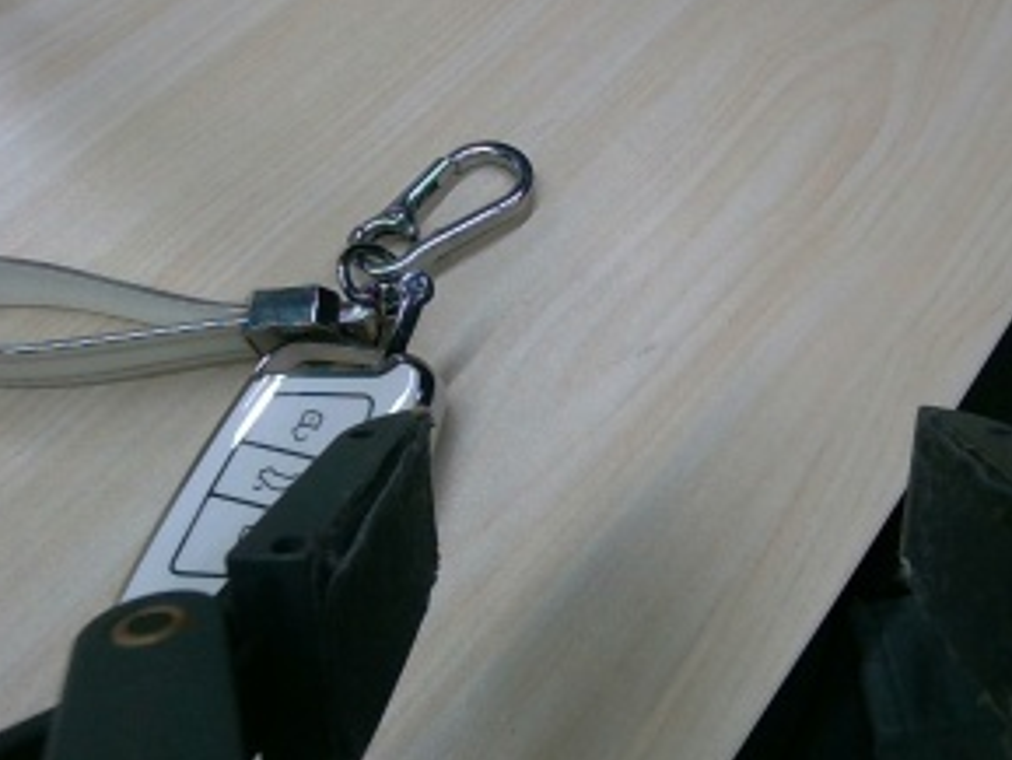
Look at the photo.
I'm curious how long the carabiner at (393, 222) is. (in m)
0.049 m.
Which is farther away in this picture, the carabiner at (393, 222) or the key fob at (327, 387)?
The carabiner.
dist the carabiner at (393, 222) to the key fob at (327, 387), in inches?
1.8 in.
